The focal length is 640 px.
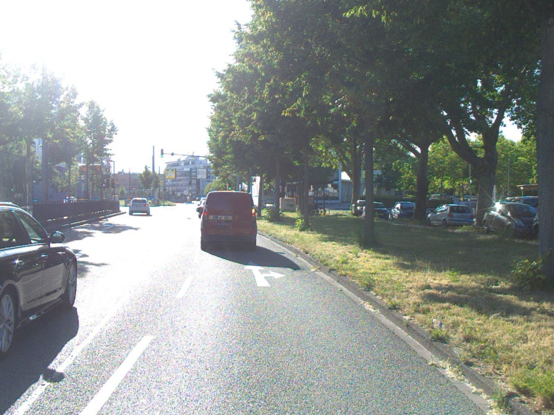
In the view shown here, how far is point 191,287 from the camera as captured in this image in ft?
39.0

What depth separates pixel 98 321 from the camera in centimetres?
843

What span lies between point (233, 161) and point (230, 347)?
139ft

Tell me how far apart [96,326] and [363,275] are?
614 cm

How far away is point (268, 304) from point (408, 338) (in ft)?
9.30

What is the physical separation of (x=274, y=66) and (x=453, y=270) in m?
8.05

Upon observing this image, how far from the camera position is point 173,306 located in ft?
31.8

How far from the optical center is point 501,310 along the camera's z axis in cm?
847

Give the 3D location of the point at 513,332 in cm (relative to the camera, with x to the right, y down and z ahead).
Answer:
(253, 128, 699)

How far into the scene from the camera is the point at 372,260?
15767 mm

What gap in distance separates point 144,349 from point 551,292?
620cm

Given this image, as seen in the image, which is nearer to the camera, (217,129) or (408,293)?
(408,293)

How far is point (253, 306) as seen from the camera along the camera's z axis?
31.9ft

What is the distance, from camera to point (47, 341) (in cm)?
718

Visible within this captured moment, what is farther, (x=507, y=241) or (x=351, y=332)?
(x=507, y=241)

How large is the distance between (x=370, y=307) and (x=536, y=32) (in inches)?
194

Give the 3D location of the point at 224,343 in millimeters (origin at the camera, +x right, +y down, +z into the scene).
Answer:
(-598, 1458, 7230)

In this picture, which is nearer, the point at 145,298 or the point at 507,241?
the point at 145,298

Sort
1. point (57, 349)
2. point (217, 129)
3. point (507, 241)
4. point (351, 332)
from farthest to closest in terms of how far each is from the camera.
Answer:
point (217, 129), point (507, 241), point (351, 332), point (57, 349)

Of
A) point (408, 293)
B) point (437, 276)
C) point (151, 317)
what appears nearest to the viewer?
point (151, 317)

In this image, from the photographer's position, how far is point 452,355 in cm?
645

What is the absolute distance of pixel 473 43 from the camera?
13.0 meters

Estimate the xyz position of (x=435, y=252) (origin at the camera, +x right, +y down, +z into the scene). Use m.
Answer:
(4.24, 1.15, 17.38)
